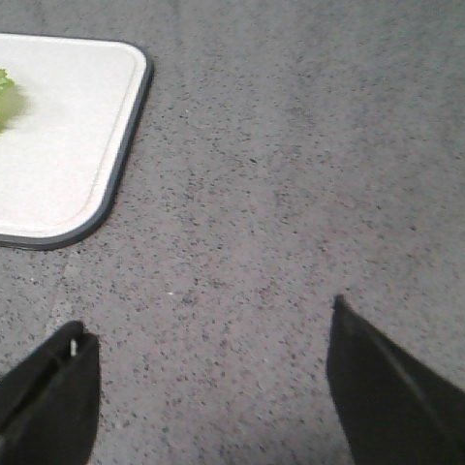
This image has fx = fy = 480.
[INFO] fingertip-to-white tray located at <37, 189> distance: 27.3 cm
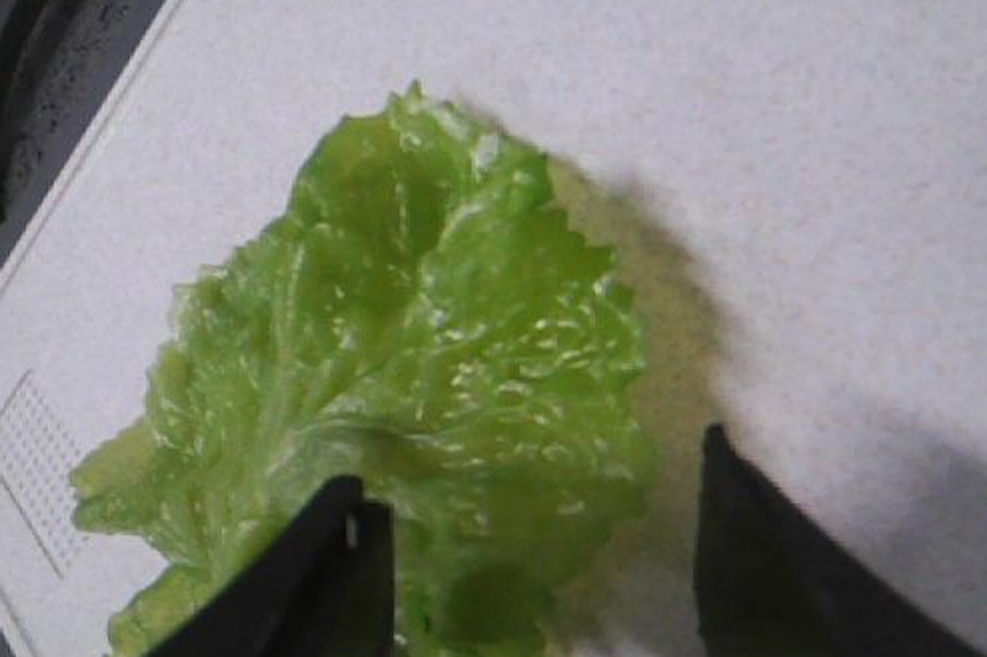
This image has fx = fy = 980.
[INFO] fingertip-to-white cutting board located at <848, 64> distance: 9.2 cm
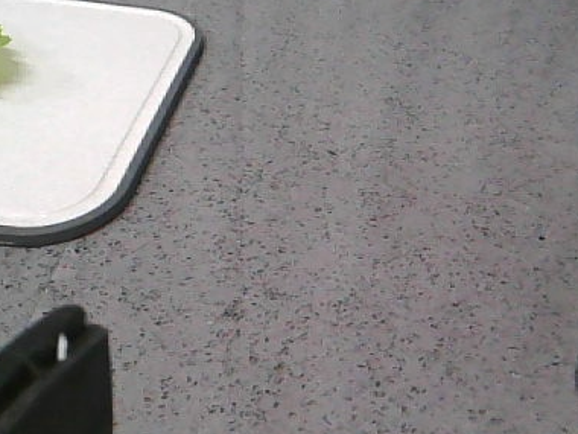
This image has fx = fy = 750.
[INFO] fingertip-to-white cutting board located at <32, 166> distance: 32.1 cm
